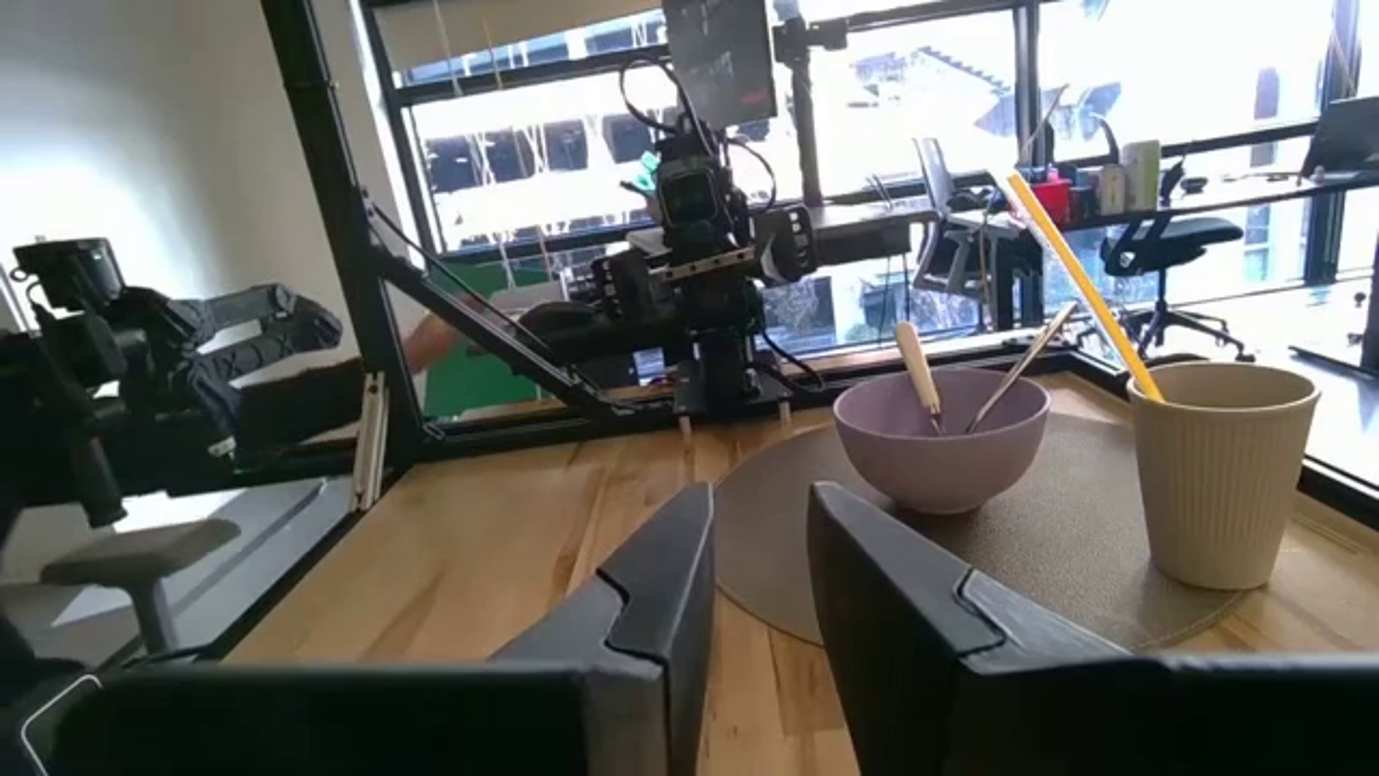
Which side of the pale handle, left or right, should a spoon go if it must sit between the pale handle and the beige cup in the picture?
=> Right
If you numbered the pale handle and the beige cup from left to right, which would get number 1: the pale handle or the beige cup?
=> The pale handle
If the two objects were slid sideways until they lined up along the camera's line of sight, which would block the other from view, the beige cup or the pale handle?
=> The beige cup
